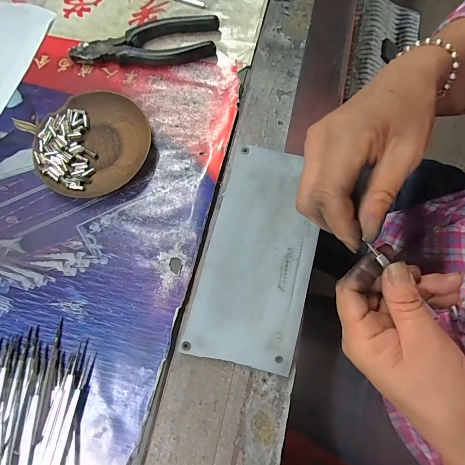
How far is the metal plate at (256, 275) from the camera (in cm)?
28.0
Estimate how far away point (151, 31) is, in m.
0.34
